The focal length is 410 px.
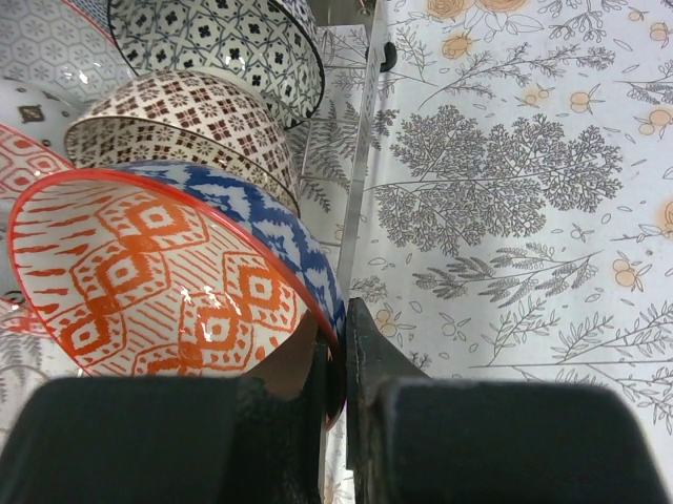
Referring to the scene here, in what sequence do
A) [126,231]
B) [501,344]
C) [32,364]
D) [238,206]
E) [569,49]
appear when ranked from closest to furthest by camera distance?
1. [238,206]
2. [126,231]
3. [501,344]
4. [569,49]
5. [32,364]

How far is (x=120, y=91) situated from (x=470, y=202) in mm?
205

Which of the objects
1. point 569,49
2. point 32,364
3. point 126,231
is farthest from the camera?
point 32,364

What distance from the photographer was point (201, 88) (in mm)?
173

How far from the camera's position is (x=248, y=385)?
35 mm

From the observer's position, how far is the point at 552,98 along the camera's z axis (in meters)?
0.27

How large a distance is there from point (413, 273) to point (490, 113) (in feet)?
0.40

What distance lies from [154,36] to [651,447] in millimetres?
358

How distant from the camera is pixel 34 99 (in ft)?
0.72

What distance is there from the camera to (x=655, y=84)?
0.26 meters

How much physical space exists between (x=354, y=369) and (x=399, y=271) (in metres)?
0.18

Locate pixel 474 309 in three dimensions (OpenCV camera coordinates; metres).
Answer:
(0.083, 0.032, 0.253)

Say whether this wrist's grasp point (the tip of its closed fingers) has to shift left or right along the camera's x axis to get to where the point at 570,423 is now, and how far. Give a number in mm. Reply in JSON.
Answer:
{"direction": "right", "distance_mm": 19}

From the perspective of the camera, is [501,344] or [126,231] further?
[501,344]

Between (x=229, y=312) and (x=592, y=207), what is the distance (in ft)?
0.73

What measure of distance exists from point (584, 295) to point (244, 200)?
21.8 centimetres

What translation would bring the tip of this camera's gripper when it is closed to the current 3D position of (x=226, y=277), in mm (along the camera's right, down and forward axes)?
(-45, -10, 18)

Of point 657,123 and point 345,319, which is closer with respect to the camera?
point 345,319

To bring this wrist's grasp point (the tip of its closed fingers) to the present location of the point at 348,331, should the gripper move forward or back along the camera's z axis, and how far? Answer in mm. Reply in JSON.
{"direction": "back", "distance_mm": 36}

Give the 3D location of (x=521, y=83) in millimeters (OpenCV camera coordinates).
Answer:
(124, -120, 281)

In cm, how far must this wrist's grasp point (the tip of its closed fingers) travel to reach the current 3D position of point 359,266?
12.6

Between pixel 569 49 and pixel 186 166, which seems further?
pixel 569 49

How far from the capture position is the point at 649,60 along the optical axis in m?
0.27

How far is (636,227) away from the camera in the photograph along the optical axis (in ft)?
0.80

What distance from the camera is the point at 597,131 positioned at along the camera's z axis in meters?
0.26

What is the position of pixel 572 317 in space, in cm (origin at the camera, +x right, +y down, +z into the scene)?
(13.7, 3.6, 24.0)

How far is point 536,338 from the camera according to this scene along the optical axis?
0.793 ft
